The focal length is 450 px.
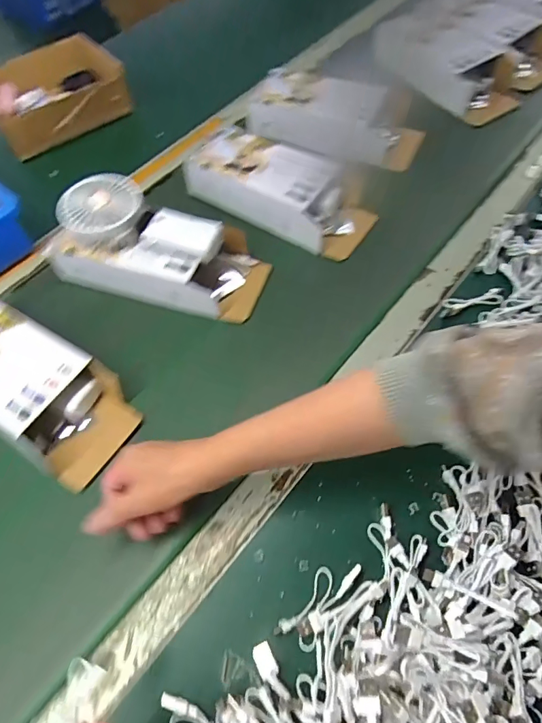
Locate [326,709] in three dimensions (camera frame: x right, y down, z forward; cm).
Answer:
(4.0, 25.1, 30.6)

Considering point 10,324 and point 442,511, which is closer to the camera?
point 442,511

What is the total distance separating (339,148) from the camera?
26.96 inches

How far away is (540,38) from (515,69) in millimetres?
76

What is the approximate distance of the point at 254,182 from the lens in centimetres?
57.6

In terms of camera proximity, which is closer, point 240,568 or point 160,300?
point 240,568

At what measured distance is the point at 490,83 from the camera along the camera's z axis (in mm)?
731

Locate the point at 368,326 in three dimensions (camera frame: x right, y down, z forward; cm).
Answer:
(12.6, -4.3, 57.8)

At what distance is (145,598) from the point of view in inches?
15.08

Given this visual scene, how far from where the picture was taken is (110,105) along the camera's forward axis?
73.9cm

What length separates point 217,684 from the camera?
1.110 feet

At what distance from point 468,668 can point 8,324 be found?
53.4 cm

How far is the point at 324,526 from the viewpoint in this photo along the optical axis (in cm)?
39.7

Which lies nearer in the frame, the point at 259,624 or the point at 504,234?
the point at 259,624

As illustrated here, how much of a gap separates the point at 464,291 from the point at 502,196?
0.607 feet

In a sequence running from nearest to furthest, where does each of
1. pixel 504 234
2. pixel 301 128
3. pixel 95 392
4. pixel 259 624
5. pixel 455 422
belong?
1. pixel 455 422
2. pixel 259 624
3. pixel 95 392
4. pixel 504 234
5. pixel 301 128

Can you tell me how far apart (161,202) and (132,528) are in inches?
19.50

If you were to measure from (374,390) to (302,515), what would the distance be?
0.477 feet

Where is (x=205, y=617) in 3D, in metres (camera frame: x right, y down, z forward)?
(-0.056, 0.219, 0.369)

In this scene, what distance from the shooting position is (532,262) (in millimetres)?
498

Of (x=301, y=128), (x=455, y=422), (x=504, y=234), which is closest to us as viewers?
(x=455, y=422)

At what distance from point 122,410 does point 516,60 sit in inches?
31.56

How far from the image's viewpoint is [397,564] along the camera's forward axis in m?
0.369
